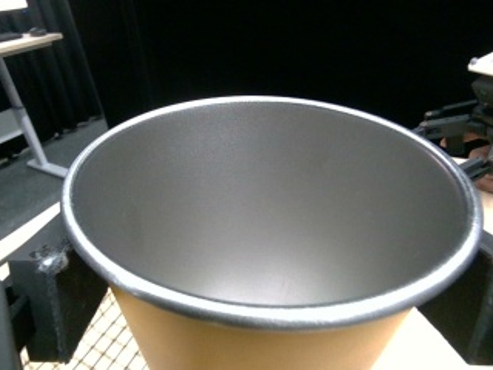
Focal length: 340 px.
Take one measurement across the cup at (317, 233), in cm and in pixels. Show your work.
True span ~ 6.7 cm
Edge pixels: (70, 233), (479, 233)
Span in pixels = 479 - 70 = 409 px
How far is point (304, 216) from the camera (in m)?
0.11
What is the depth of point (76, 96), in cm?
245.1
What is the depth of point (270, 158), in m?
0.10
